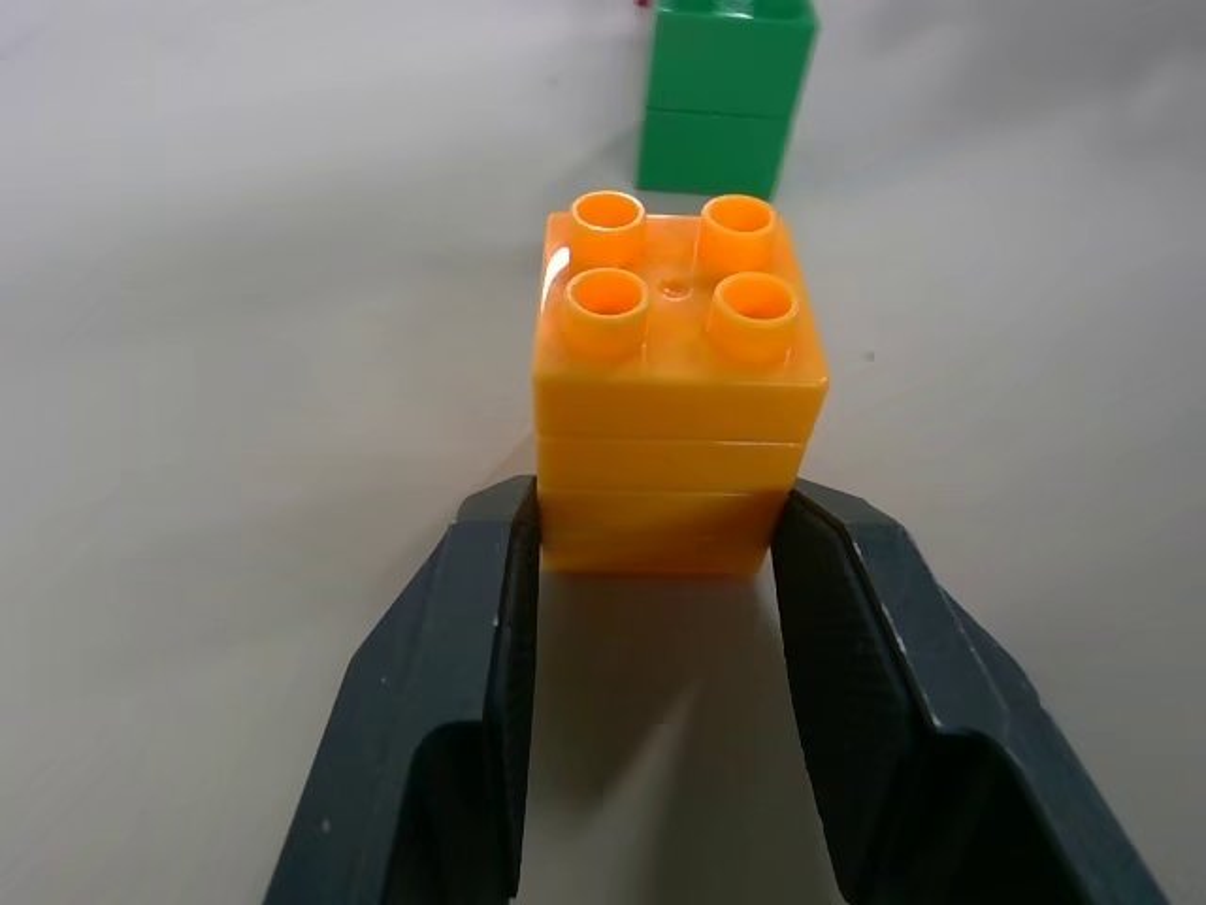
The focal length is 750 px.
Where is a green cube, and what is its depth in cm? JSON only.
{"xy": [726, 93], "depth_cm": 15.2}
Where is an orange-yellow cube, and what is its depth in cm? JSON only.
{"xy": [679, 376], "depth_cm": 8.2}
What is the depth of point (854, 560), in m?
0.077
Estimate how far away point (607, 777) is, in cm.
8.8
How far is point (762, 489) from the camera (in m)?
0.094
